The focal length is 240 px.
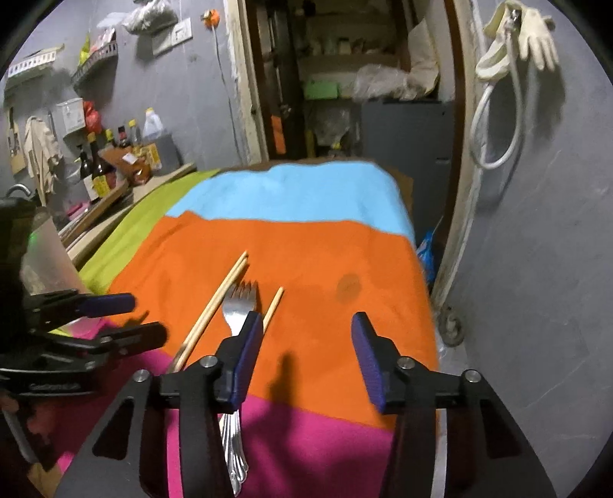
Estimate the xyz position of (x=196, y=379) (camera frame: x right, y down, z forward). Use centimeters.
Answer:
(-3.6, 4.1, 6.5)

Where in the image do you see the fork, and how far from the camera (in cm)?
(240, 307), 17.2 cm

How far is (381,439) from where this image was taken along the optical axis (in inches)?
3.74

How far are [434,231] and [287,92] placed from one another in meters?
1.148

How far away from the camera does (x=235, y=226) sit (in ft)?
0.943

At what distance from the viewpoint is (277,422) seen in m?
0.112

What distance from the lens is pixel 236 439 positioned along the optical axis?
102 mm

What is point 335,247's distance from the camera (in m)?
0.229

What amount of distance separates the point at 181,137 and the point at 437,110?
3.468 feet

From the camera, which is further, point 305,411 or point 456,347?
point 456,347

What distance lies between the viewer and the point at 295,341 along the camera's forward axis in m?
0.160

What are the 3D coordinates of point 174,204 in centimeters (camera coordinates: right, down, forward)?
(-23.0, -9.0, 36.5)

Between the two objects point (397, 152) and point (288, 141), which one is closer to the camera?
point (397, 152)

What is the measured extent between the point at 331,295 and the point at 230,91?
703 mm

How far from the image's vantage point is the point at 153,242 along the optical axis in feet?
0.897

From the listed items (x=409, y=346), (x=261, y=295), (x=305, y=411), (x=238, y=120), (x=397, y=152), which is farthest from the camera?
(x=397, y=152)

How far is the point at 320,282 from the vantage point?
0.661 feet

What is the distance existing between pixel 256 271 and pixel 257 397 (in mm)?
123
